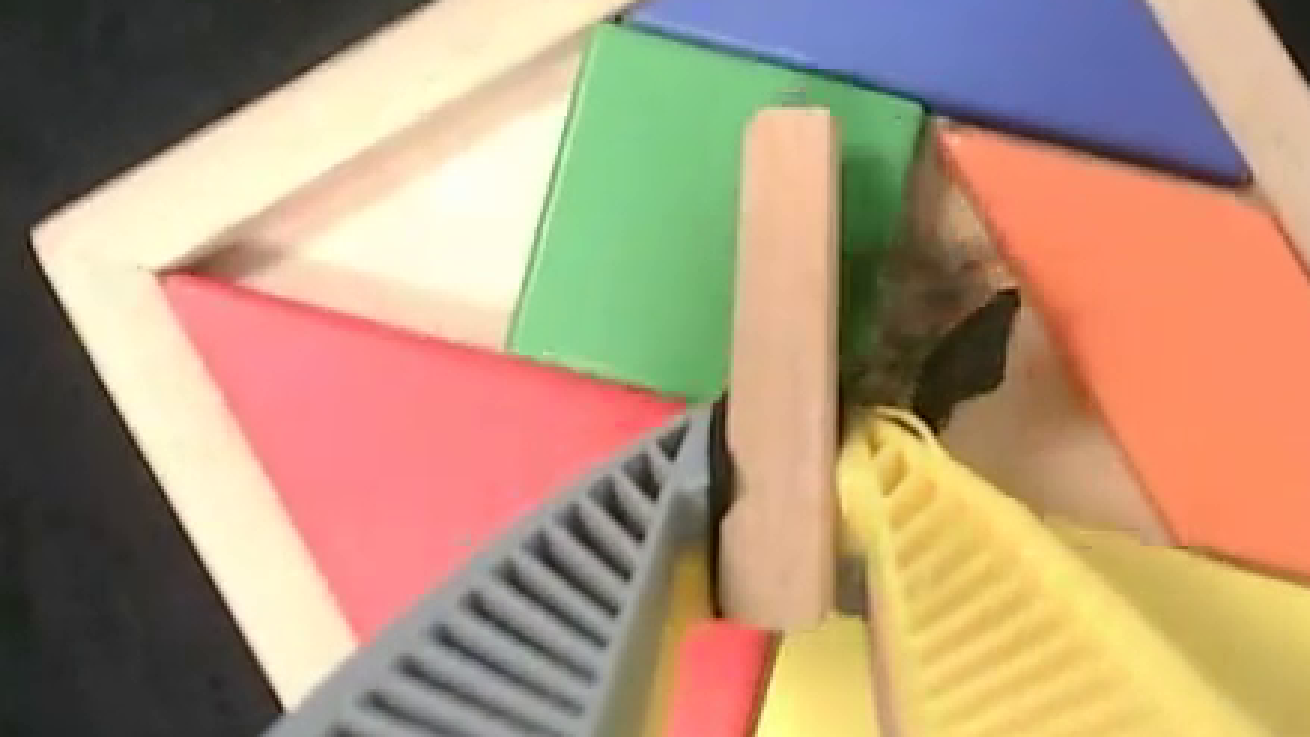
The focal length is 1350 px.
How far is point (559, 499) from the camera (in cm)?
10.9
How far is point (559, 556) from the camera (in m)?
0.105
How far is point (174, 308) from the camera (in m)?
0.137
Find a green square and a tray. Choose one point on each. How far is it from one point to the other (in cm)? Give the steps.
Green square: at (660, 216), depth ≈ 13.8 cm
Tray: at (1302, 141), depth ≈ 14.2 cm
Offset in the image plane ≈ 6.7 cm
Depth offset = 14.2 - 13.8 = 0.4 cm
Distance = √(offset in the image plane² + depth offset²) = √(6.7² + 0.4²) = 6.7 cm
